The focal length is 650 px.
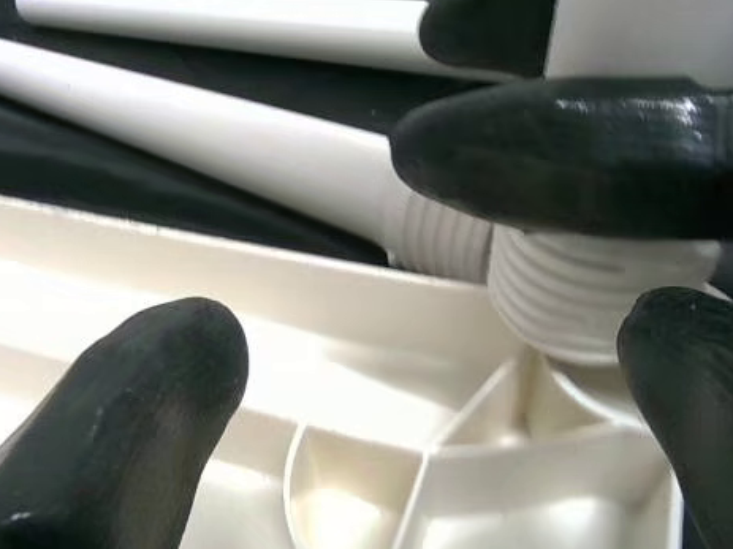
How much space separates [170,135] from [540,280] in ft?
0.630

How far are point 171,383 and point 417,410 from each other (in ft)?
0.367

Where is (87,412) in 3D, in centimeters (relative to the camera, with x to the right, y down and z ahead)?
(-2.8, 1.4, 6.5)

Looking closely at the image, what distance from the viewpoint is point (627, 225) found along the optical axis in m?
0.092

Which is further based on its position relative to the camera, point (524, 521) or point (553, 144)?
point (524, 521)

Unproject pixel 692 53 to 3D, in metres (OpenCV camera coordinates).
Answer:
(0.050, -0.034, 0.096)

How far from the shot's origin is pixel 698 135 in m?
0.084

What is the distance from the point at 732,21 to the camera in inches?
3.70

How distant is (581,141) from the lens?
0.292ft

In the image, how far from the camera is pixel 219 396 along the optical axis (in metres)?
0.088

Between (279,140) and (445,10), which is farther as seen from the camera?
(279,140)

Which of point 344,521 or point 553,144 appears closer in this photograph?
point 553,144

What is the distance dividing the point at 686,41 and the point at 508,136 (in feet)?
0.100

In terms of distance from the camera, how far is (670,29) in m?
0.095

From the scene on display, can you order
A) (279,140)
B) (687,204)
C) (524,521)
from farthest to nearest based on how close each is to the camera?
(279,140)
(524,521)
(687,204)

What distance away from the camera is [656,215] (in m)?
0.090

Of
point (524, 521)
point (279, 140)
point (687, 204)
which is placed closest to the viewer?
point (687, 204)

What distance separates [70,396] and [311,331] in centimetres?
13.5

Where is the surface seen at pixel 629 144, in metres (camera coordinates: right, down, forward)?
(0.036, -0.018, 0.086)

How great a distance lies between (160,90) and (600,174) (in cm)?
23.4

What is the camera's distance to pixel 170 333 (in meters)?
0.081

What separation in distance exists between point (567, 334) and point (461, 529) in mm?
57

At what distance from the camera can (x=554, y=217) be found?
0.096 metres
